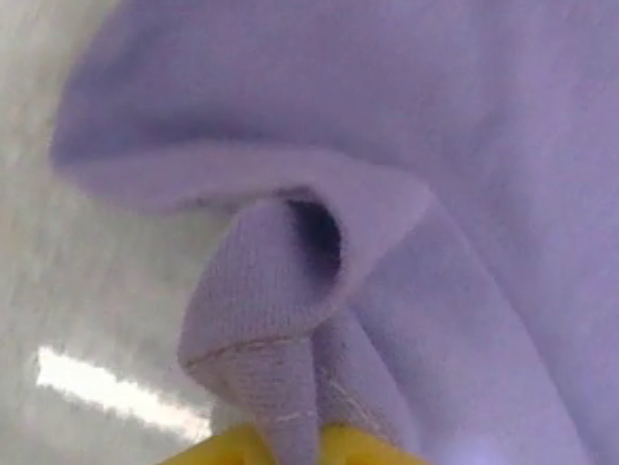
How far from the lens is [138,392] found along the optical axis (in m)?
0.20

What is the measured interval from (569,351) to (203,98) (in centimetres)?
10.8

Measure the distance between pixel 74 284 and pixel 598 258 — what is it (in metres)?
0.12

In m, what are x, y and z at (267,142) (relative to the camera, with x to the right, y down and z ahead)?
(-0.009, -0.020, 0.184)

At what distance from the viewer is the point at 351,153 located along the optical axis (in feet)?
0.61

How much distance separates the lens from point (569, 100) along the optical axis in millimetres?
191

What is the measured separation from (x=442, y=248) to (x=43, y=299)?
0.09 metres

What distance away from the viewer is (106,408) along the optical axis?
0.20 metres

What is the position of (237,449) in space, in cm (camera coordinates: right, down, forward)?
(-0.7, 2.2, 8.5)

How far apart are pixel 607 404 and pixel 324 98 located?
105 millimetres

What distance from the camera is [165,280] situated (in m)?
0.19

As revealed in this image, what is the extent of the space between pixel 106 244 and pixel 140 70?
4.0cm

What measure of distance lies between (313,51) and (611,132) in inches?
2.87

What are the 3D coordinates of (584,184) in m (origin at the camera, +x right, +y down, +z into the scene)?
(0.064, -0.011, 0.196)

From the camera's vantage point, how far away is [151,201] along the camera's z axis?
0.18 m

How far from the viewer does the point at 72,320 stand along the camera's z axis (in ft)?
0.63

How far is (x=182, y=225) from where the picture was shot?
18.8cm

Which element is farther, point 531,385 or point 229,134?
point 531,385

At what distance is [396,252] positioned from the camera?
0.616 feet
